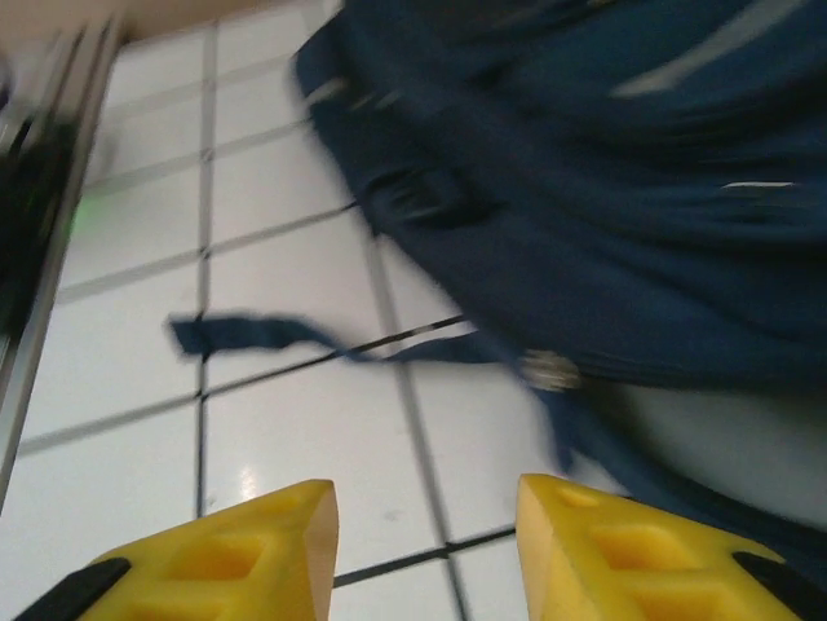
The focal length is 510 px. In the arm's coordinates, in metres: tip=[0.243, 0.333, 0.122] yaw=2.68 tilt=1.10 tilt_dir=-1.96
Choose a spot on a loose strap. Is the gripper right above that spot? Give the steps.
Loose strap: at (246, 334)
Going straight down, the gripper lands at: (467, 596)
Offset right in the image ≈ -0.107 m
Offset up in the image ≈ 0.125 m
Image right, in the arm's axes = (cos(yaw), sin(yaw)) = (cos(2.68), sin(2.68)) = (-0.895, 0.445)
Image up, in the arm's axes = (-sin(yaw), cos(yaw)) = (-0.445, -0.895)
Move = offset right × image right + offset up × image up = -0.107 × (-0.895, 0.445) + 0.125 × (-0.445, -0.895) = (0.040, -0.159) m
Target = tip + move = (0.243, 0.333) + (0.040, -0.159) = (0.283, 0.174) m
Distance to move = √(0.040² + (-0.159)²) = 0.164 m
Lined up (within 0.02 m)? 0.164 ≥ 0.02, so no
